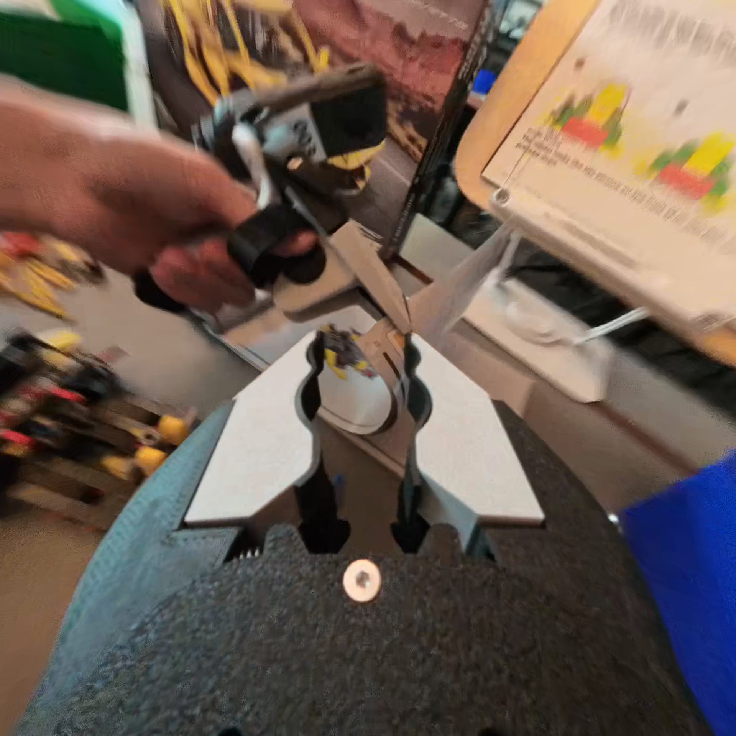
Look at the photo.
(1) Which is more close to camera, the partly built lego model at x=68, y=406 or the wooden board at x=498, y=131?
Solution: partly built lego model
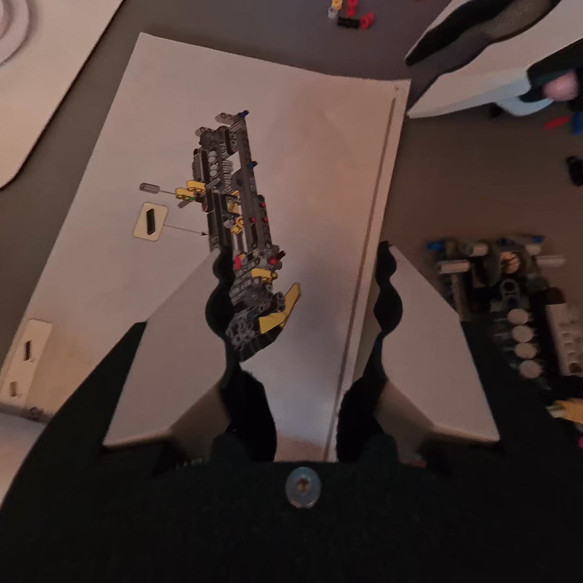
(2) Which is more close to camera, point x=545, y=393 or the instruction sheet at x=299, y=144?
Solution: point x=545, y=393
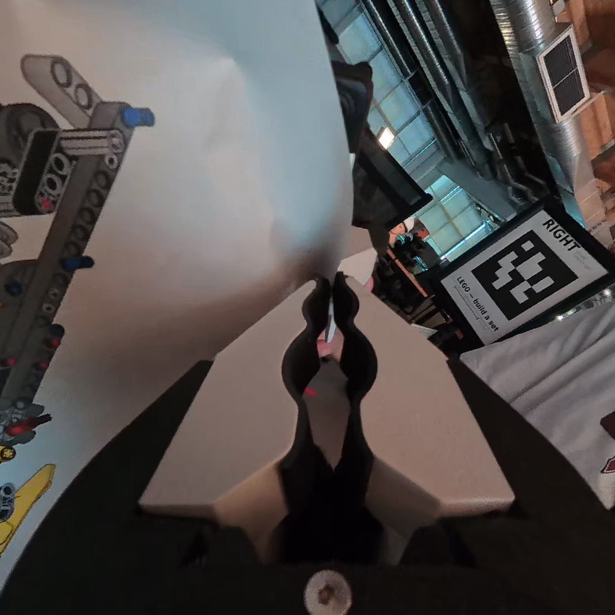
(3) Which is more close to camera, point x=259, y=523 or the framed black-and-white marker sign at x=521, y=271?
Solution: point x=259, y=523
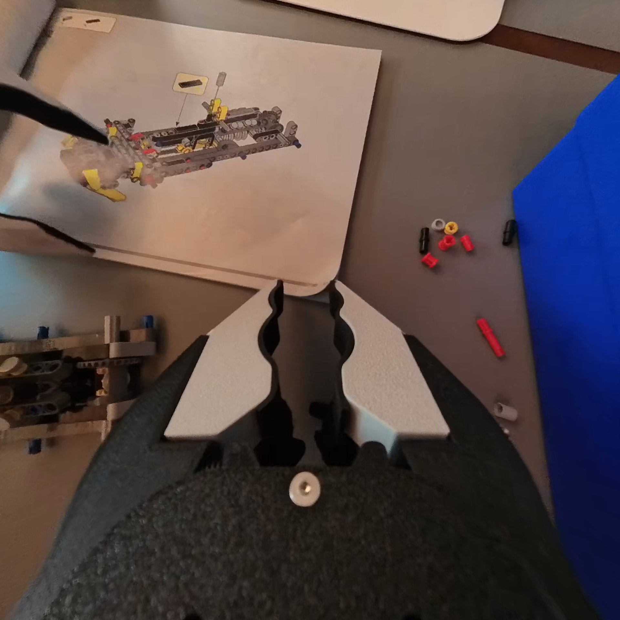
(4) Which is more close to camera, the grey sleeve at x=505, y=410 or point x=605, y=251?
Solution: point x=605, y=251
